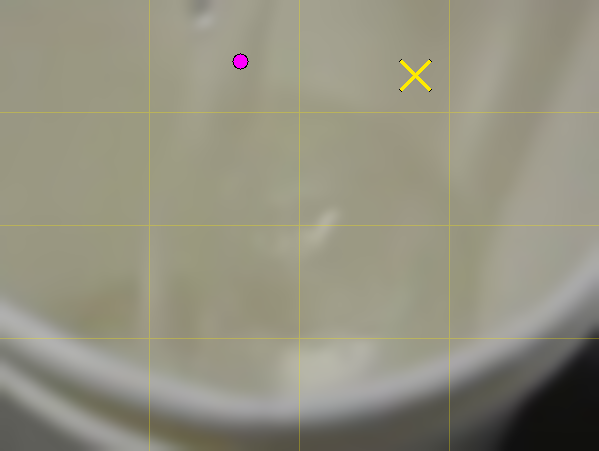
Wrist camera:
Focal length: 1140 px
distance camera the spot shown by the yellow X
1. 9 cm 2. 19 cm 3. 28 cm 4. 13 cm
4
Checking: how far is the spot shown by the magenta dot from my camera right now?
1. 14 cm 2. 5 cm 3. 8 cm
1
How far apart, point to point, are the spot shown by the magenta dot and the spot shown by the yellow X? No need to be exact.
2 cm
